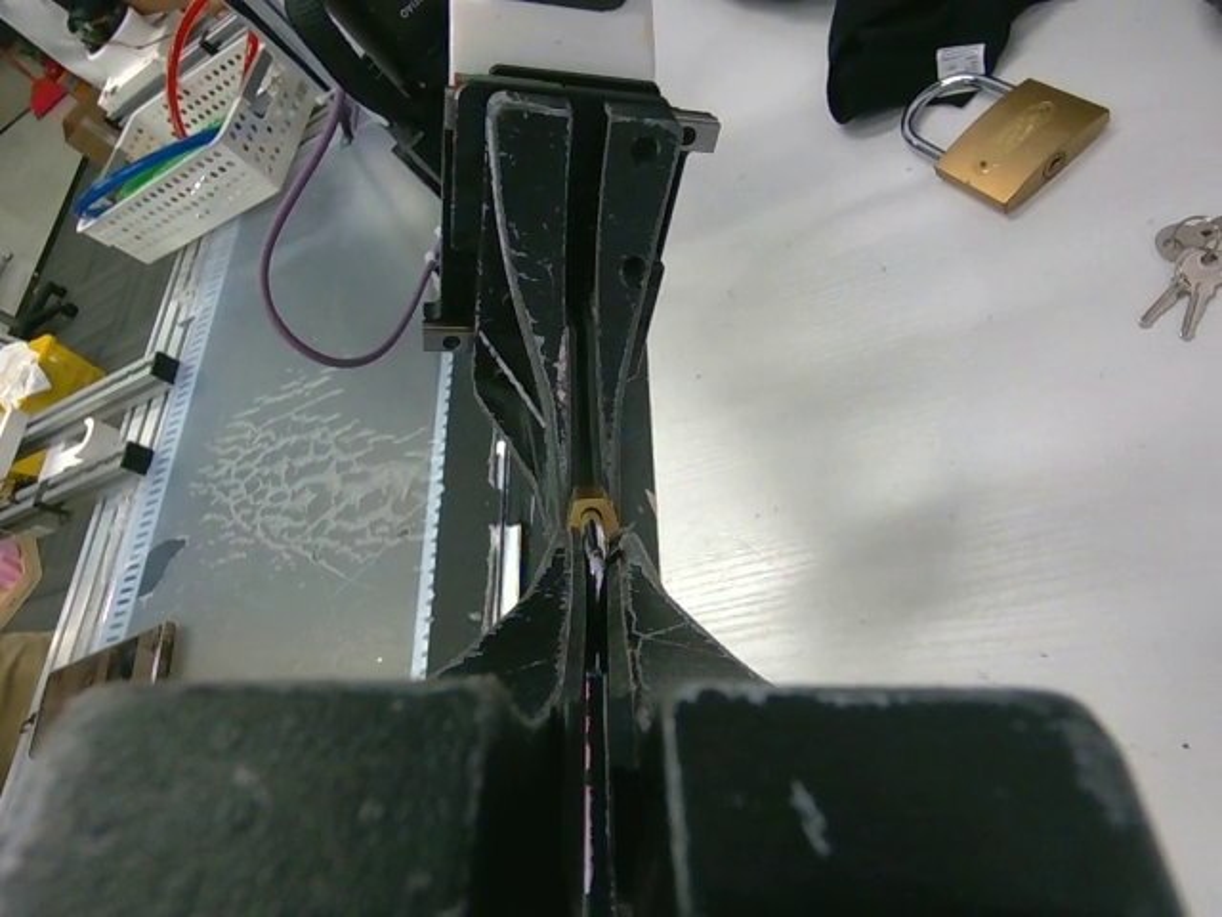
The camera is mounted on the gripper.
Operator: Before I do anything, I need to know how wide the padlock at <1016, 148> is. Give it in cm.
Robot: About 6.8 centimeters
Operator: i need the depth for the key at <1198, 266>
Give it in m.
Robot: About 0.330 meters
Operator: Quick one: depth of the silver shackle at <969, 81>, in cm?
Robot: About 42.1 centimeters
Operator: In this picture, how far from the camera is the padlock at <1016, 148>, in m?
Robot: About 0.383 meters
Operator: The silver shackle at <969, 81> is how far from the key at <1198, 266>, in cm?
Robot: About 16.9 centimeters
